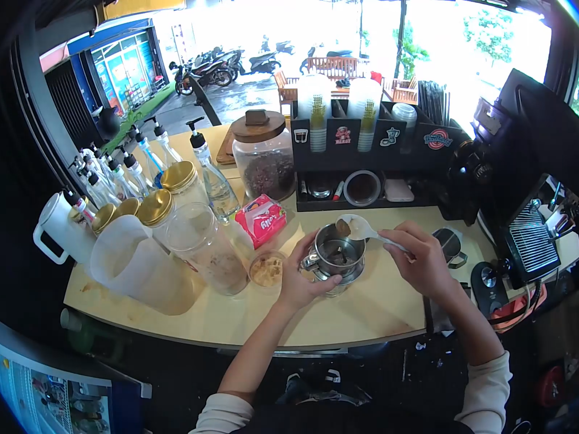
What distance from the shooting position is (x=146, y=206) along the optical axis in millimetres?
397

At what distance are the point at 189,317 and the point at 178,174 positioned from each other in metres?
0.385

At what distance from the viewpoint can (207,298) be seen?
442 mm

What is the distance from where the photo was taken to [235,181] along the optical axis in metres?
0.668

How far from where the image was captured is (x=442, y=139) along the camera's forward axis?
1.351ft

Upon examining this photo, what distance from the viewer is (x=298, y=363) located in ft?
3.600

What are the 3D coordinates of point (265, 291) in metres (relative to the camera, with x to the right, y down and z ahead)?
(-0.052, 0.156, 0.450)

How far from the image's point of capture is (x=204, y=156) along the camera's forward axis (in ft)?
1.404

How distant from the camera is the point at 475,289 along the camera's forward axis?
379 mm

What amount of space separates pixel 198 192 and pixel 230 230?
0.132m

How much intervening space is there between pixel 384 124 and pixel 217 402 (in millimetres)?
596

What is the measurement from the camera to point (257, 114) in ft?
1.485

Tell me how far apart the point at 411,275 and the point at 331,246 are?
0.462 ft

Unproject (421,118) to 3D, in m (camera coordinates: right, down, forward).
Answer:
(0.312, -0.240, 0.427)

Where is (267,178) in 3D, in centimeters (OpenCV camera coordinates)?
(-5.5, -9.7, 55.8)

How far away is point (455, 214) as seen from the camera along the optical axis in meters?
0.491

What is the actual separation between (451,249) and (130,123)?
5.553 meters
